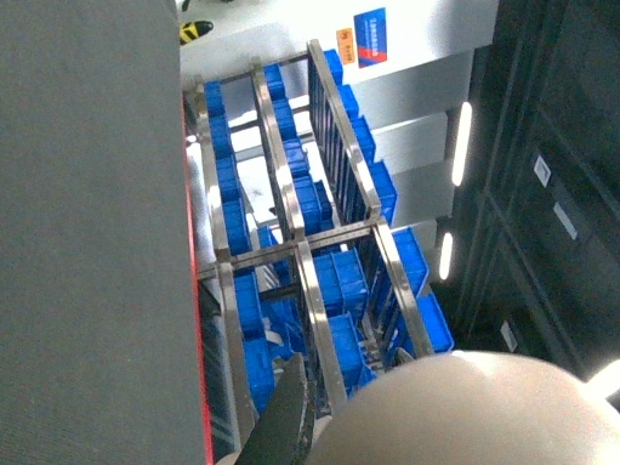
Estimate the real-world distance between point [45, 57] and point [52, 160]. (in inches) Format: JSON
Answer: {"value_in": 5.0}
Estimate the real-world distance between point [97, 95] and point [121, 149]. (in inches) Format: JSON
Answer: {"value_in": 2.9}
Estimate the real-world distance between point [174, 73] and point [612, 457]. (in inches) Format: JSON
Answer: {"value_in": 45.6}
